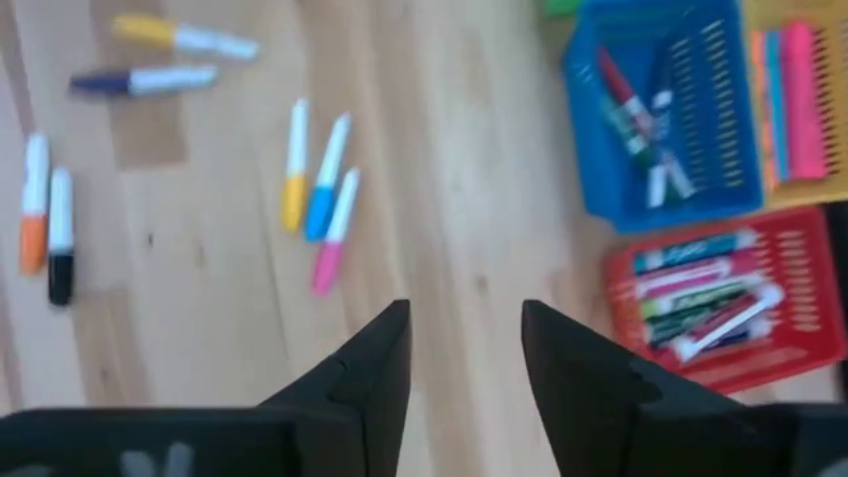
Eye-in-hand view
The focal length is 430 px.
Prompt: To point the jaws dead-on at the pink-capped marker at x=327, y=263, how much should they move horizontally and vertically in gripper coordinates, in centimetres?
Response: left 7.9 centimetres / down 6.3 centimetres

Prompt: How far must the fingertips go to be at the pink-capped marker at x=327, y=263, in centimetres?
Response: approximately 20.4 centimetres

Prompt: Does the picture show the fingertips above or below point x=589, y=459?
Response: above

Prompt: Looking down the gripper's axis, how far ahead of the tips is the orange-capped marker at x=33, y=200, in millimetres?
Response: approximately 166 millimetres

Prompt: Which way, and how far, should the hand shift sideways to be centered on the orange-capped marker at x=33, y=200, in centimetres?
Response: left 26.0 centimetres

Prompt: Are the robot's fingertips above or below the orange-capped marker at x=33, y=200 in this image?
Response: below

